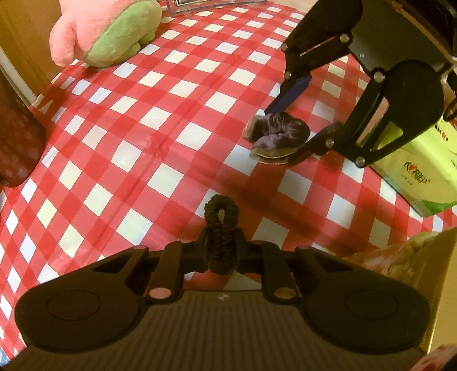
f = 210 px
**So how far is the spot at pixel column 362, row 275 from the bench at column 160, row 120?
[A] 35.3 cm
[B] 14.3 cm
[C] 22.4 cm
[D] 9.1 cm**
[C] 22.4 cm

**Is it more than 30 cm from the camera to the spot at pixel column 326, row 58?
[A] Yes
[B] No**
[B] No

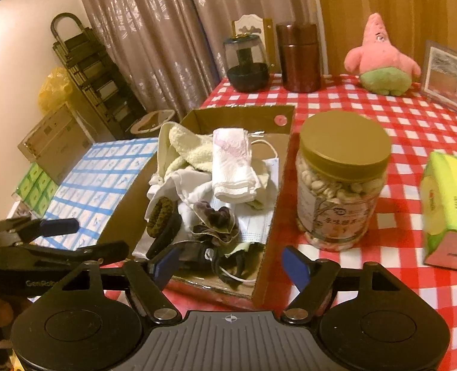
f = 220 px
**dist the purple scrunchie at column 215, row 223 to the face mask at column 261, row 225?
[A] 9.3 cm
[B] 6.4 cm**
[B] 6.4 cm

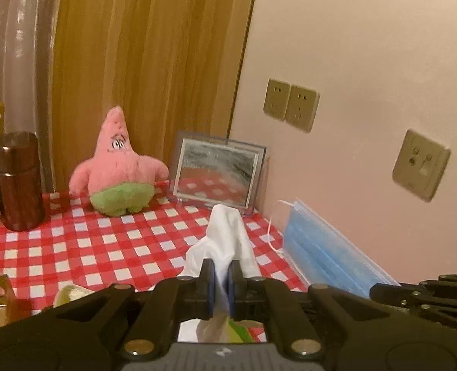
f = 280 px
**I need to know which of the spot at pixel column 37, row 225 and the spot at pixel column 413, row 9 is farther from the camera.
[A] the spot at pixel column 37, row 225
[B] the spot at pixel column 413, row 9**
[A] the spot at pixel column 37, row 225

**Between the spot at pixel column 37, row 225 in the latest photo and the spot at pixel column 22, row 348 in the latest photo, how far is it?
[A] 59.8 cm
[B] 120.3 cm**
[A] 59.8 cm

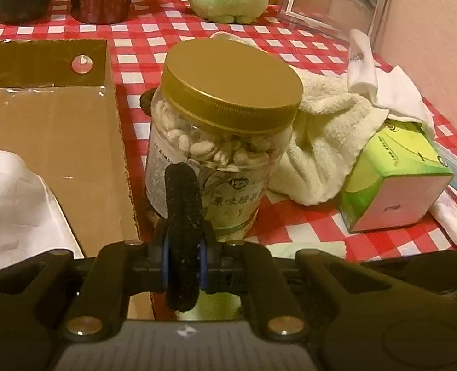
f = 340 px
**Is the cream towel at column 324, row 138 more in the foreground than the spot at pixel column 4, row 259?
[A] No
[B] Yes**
[A] No

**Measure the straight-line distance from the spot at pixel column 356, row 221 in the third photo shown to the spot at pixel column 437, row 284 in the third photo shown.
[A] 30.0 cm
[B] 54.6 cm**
[A] 30.0 cm

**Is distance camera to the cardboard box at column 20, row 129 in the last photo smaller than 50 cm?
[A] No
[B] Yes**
[B] Yes

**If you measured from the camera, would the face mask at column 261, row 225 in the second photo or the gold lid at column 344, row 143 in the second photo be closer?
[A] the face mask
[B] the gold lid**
[B] the gold lid

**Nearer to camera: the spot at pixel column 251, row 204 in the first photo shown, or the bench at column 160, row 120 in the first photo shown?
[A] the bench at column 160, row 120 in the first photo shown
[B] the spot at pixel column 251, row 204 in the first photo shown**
[B] the spot at pixel column 251, row 204 in the first photo shown

